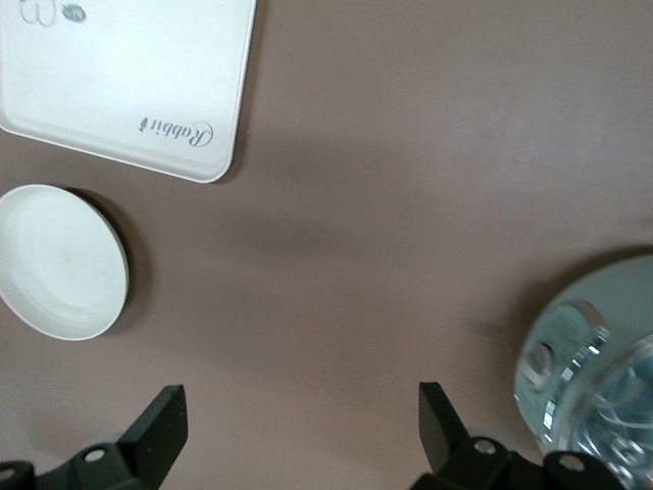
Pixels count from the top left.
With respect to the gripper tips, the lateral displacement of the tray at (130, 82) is 20.0 centimetres left.
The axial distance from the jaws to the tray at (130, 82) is 28.5 centimetres.
